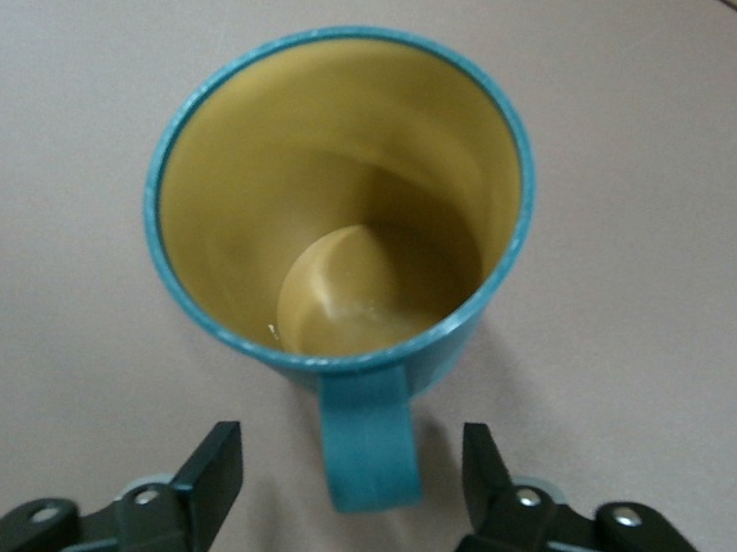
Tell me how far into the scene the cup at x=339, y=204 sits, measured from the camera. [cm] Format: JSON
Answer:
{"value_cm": 18.6}
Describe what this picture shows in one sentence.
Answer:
A blue mug with a yellow interior stands on a plain greyish surface, with its handle pointing toward the two open black fingers of a gripper.
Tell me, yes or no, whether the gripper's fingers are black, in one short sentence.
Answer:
Yes, the gripper's fingers are black.
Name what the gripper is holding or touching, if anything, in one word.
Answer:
Nothing
